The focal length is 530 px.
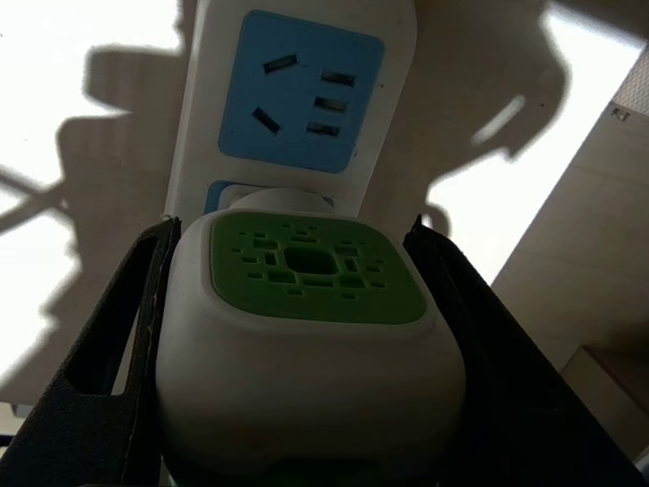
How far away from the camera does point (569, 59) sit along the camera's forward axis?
16.7 cm

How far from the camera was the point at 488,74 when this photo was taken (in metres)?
0.17

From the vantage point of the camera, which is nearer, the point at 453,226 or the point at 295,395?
the point at 295,395

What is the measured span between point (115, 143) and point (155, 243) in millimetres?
65

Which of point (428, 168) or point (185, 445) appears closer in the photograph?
point (185, 445)

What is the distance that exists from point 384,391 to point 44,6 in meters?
0.13

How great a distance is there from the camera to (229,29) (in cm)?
11.1

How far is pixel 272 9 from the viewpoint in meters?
0.11

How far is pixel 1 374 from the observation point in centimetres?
19.7

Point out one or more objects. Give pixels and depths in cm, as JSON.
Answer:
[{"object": "white power strip", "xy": [298, 6], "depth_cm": 11.1}]

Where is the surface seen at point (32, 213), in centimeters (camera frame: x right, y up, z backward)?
(-9.7, 1.0, -16.5)

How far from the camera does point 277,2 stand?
0.361 feet

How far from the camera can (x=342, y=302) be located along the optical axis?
8.0 cm

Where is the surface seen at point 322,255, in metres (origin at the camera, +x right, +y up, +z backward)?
(-0.001, -0.002, -0.090)

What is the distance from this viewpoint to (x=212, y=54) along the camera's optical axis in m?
0.11

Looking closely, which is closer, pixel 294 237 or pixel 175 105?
pixel 294 237

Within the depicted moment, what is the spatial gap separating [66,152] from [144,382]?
10.8cm

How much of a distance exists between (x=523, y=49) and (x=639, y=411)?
3.470ft
